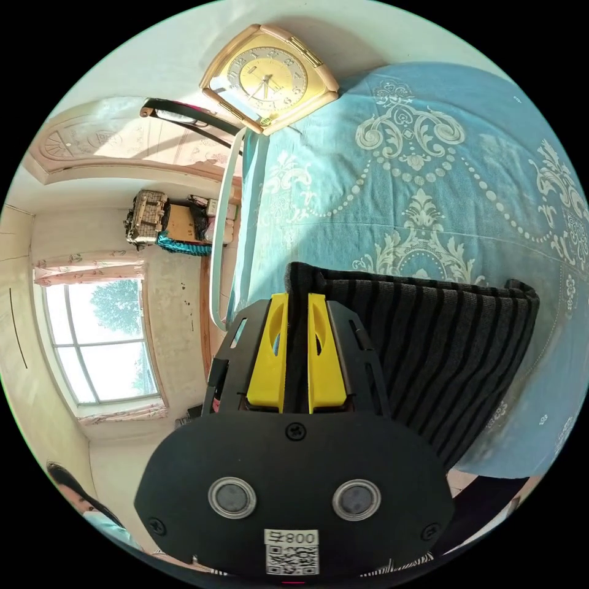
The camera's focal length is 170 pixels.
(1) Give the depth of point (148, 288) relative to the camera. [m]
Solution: ~1.664 meters
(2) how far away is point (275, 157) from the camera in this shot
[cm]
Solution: ~40.3 centimeters
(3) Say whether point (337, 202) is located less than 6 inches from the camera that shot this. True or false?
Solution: false
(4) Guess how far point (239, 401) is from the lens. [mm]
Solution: ~56 millimeters
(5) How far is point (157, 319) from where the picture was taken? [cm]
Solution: ~181.6 centimeters
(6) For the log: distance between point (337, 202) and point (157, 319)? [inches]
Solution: ~98.0 inches
